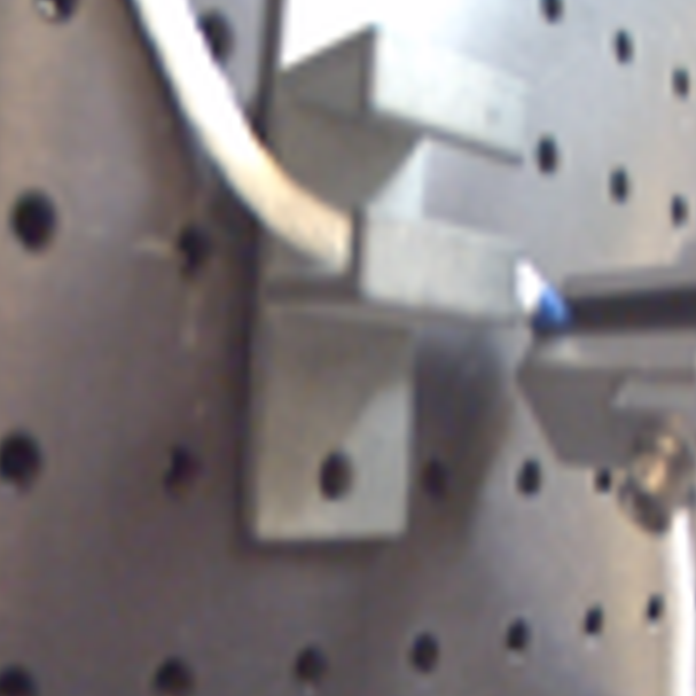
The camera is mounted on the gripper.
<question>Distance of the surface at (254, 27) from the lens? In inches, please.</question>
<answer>Looks like 4.9 in.</answer>
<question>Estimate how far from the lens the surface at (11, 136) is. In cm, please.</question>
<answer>10.4 cm or so.</answer>
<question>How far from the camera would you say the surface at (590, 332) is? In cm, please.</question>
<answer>I'd say 13.3 cm.</answer>
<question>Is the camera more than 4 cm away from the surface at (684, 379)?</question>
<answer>Yes</answer>
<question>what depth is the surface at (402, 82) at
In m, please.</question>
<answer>The depth is 0.105 m.</answer>
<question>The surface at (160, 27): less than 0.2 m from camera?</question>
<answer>Yes</answer>
